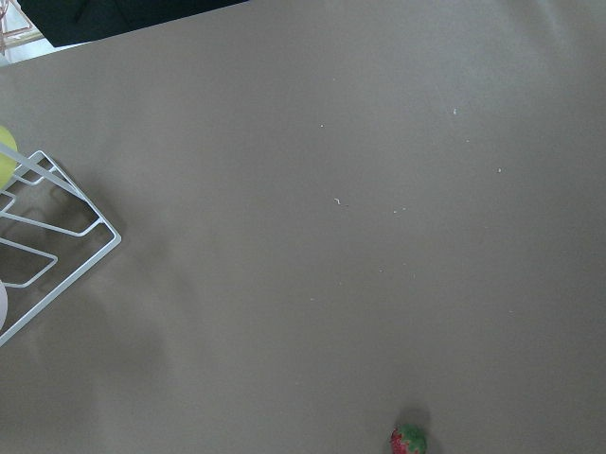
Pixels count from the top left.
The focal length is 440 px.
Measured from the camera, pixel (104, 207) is 45.8 cm away.
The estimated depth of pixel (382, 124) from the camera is 47.8 cm.
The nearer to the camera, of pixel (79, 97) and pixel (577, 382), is pixel (577, 382).
